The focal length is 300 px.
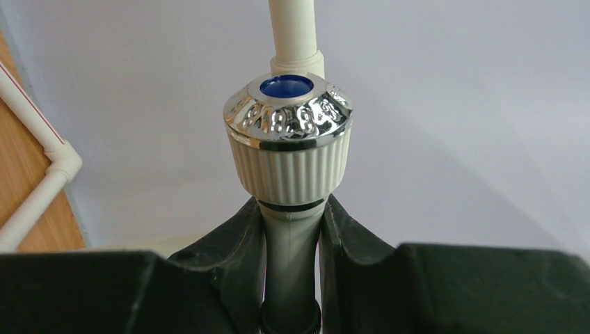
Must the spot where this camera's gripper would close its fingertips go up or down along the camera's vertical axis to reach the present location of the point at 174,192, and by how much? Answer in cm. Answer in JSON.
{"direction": "down", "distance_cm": 2.8}

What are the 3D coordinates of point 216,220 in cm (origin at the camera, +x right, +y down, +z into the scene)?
(-13.4, 9.6, 52.4)

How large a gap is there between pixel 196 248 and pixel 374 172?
45.7 centimetres

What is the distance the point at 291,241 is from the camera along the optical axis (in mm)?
111

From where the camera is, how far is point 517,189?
1.713ft

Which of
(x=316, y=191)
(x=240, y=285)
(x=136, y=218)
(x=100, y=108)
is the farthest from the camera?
(x=136, y=218)

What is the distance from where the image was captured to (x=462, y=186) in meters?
0.518

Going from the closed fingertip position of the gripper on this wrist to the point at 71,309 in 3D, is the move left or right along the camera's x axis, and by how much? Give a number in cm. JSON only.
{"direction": "left", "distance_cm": 1.7}

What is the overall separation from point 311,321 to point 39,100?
53.7 cm

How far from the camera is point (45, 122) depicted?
1.426 ft

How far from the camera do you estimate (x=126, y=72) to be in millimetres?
451

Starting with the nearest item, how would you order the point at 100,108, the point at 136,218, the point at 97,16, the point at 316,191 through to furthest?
the point at 316,191
the point at 97,16
the point at 100,108
the point at 136,218

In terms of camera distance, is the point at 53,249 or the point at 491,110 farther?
the point at 491,110

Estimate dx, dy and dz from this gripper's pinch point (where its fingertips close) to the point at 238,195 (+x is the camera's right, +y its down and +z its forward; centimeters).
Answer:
(-8.5, 3.4, 36.3)

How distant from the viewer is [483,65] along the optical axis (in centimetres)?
46.4

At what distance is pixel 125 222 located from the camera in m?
0.519

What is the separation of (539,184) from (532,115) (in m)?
0.127

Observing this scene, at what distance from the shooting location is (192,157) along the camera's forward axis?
49.1 centimetres

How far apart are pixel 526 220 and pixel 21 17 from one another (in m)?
0.882

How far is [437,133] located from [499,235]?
9.36 inches

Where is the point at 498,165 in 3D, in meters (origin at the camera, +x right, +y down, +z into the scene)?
(0.355, 0.001, 0.509)

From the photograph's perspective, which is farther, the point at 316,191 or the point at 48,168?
the point at 48,168

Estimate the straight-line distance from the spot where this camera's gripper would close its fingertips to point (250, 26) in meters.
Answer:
0.369

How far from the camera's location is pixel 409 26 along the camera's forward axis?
44.4 centimetres

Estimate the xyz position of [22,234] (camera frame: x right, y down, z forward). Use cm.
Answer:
(-33.9, 8.7, 37.2)

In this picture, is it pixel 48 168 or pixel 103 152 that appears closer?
pixel 48 168

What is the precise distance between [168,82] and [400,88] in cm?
36.2
